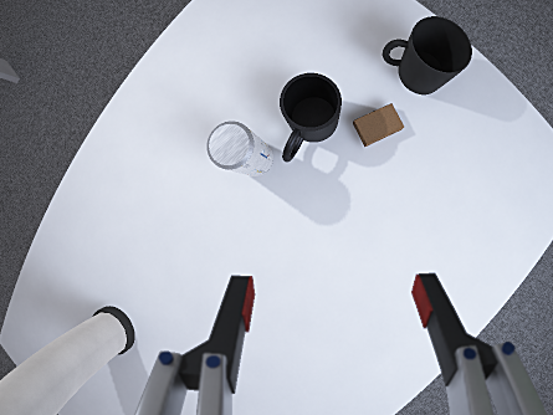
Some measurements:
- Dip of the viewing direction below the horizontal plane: 81°
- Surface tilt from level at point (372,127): 0°
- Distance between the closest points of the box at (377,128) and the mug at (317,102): 0.020 meters
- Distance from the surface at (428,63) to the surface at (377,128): 0.138 meters
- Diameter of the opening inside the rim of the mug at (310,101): 0.065 meters
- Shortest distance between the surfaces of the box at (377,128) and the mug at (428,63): 0.040 meters
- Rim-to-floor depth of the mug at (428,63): 0.098 meters
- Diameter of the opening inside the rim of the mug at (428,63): 0.077 meters
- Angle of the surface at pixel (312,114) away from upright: 90°
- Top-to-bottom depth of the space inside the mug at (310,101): 0.085 meters
